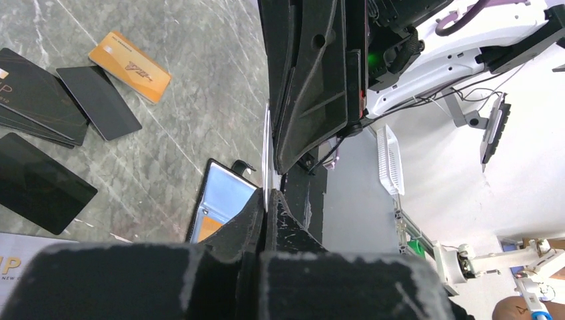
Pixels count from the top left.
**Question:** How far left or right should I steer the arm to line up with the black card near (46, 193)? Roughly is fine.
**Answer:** Left by 0.20 metres.

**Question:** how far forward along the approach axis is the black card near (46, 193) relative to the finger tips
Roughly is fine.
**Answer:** 0.05 metres.

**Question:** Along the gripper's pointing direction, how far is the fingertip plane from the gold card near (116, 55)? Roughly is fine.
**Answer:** 0.24 metres.

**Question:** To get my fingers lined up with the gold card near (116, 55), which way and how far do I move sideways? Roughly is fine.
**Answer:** Left by 0.20 metres.

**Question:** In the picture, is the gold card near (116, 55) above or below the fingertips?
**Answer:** Above.

